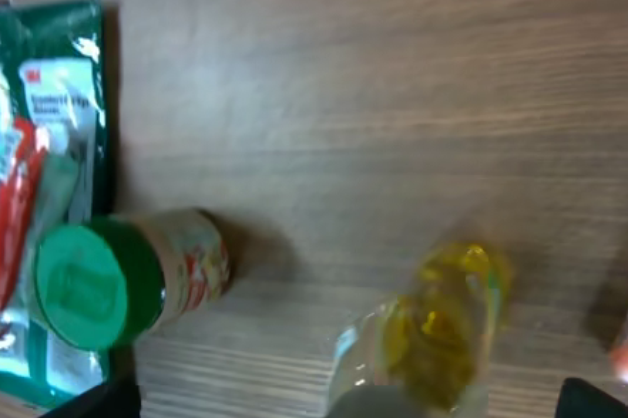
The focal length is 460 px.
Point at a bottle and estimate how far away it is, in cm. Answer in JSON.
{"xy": [128, 269], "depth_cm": 21.8}
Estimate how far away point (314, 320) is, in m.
0.276
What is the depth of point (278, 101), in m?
0.263
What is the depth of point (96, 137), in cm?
30.5
